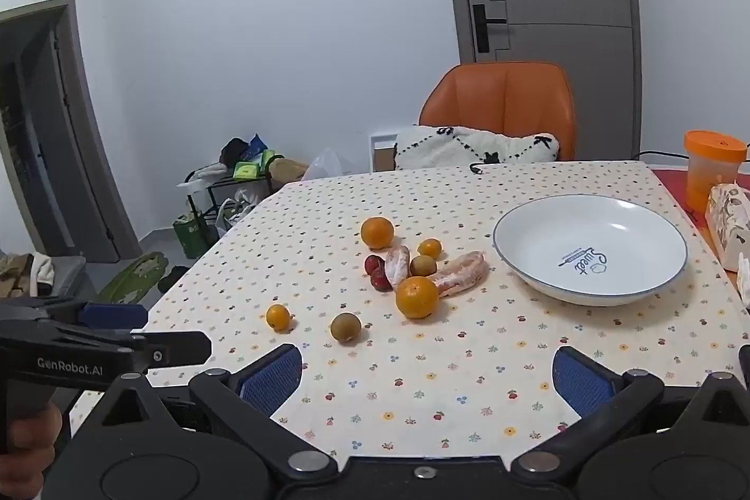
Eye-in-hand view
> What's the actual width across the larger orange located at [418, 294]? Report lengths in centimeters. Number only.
3.9
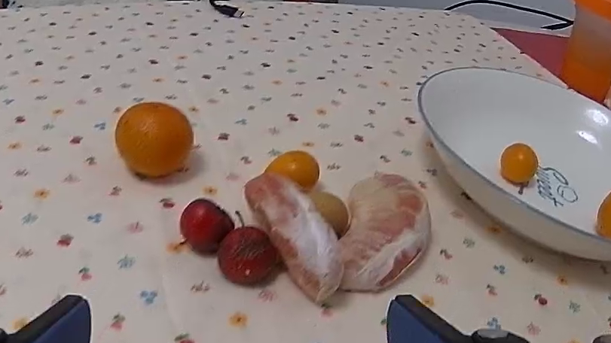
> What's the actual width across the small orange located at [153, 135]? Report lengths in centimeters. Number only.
4.1
